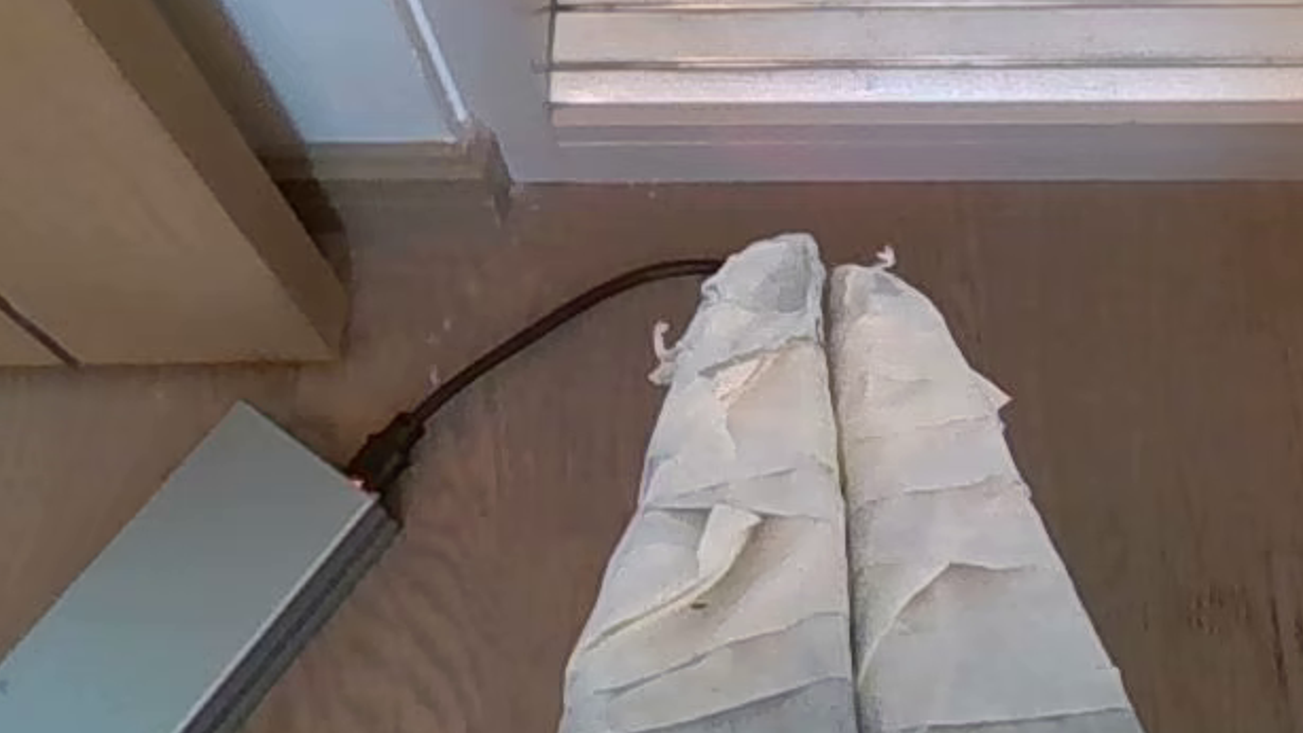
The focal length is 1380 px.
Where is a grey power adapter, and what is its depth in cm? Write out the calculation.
Location: (117, 698)
Opposite edges: (97, 555), (257, 700)
Size in pixels = √((257 − 97)² + (700 − 555)²) = 216 px
Actual size ≈ 10.7 cm
Distance = focal length × actual size / size in pixels = 1380 × 10.7 / 216 = 68.4 cm
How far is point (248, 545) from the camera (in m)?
0.675
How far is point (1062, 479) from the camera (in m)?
0.716
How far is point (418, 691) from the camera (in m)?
0.696
